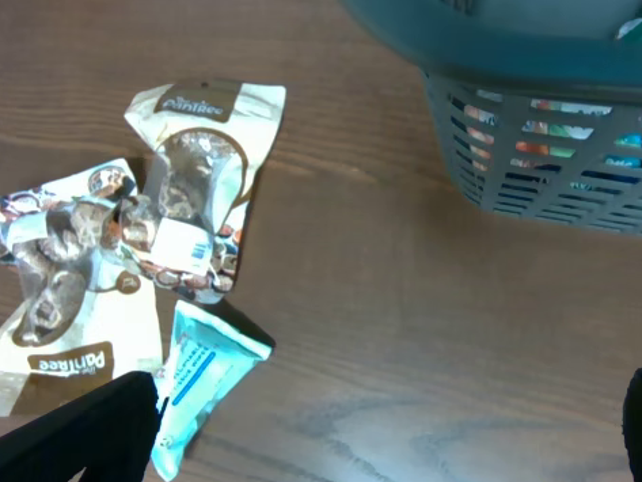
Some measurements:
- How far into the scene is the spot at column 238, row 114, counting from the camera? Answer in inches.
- 16.7in.
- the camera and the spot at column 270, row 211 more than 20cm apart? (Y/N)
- Y
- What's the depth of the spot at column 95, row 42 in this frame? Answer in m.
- I'd estimate 0.522m.
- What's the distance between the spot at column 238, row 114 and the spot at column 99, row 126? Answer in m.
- It comes to 0.171m.
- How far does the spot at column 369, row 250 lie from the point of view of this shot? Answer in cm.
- About 39.0cm from the camera.
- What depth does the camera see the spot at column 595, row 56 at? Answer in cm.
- Looks like 10.6cm.
